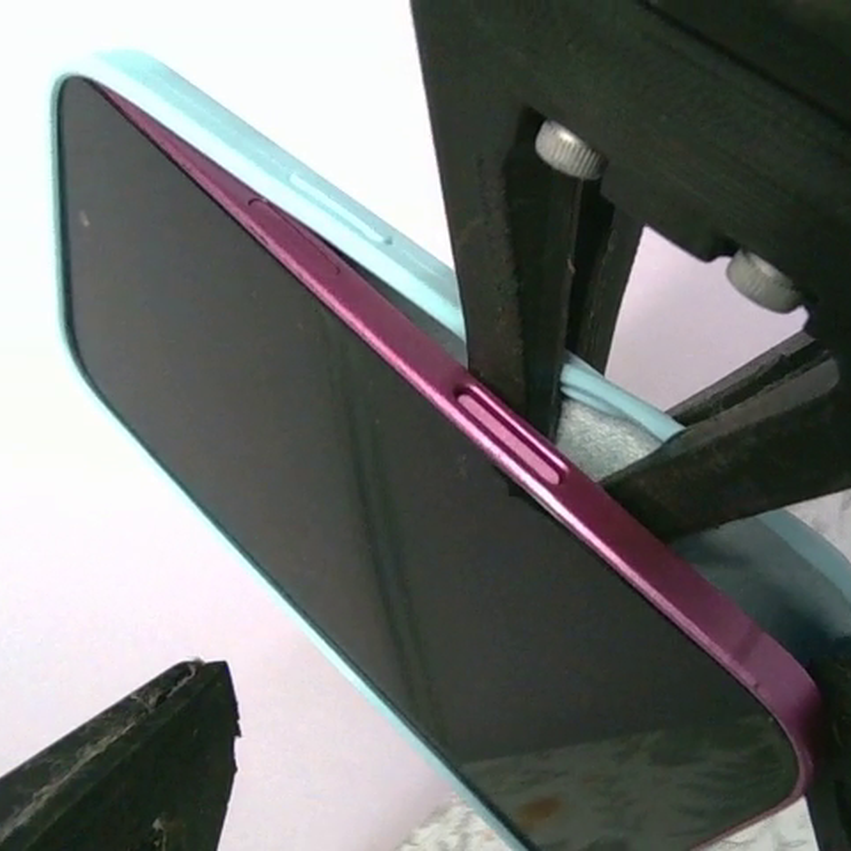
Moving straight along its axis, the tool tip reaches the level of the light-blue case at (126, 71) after 0.047 metres.
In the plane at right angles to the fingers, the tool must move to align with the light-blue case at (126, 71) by 0.055 metres left and 0.071 metres up.
